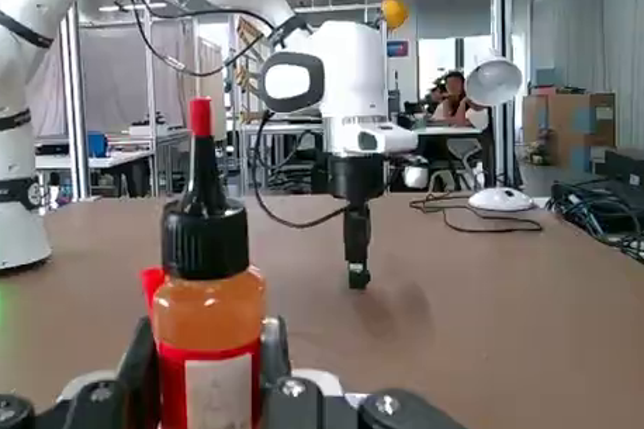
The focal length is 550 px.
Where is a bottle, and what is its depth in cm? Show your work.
Position in the image: (210, 297)
Edge pixels: (156, 291), (263, 291)
Size in pixels = 263 − 156 = 107 px
Real size ≈ 2.5 cm
Depth = focal length × real size / size in pixels = 550 × 2.5 / 107 = 12.9 cm
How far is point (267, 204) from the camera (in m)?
1.36
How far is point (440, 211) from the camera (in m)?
1.21
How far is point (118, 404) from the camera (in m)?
0.11
